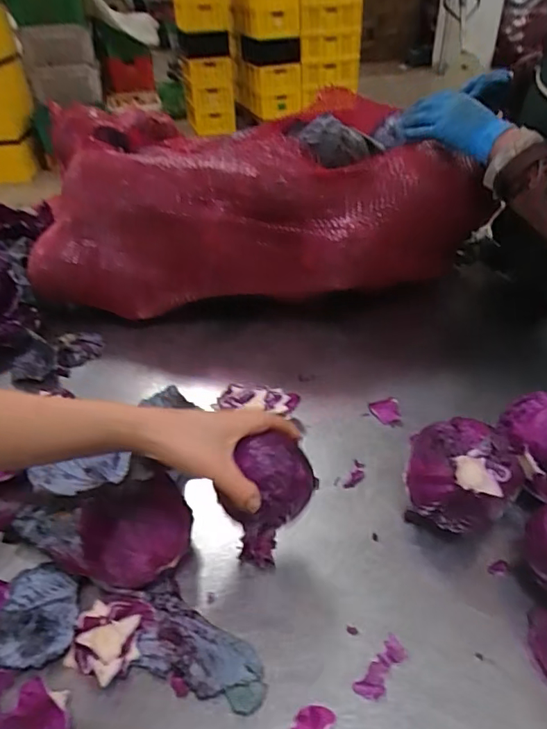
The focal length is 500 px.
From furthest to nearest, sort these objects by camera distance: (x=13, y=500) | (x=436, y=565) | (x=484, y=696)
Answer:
(x=13, y=500)
(x=436, y=565)
(x=484, y=696)

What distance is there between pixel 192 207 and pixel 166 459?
0.440m

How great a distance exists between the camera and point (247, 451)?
445mm

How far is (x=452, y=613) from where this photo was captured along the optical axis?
47.0cm

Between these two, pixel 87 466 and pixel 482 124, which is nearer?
pixel 87 466

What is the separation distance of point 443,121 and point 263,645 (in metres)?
0.750

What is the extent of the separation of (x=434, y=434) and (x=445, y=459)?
0.032 metres

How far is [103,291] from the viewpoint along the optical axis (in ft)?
2.636

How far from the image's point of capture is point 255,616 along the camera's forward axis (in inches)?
18.65

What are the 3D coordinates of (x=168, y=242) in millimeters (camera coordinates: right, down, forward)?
(-159, -184, 756)

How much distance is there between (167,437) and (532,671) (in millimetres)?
371

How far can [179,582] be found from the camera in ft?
1.650

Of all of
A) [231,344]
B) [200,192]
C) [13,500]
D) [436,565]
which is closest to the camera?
[436,565]

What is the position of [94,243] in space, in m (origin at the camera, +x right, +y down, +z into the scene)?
(-0.273, -0.185, 0.765)

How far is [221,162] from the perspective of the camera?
74.9 centimetres

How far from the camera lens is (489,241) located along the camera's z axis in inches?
39.37

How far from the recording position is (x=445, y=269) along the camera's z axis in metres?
0.978

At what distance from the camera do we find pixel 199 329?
852 millimetres

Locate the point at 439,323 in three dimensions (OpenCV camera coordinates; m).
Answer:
(0.335, -0.083, 1.010)

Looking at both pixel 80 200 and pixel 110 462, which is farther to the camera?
pixel 80 200

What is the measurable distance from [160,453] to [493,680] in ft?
1.123

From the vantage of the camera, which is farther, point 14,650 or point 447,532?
point 447,532

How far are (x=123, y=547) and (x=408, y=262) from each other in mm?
581
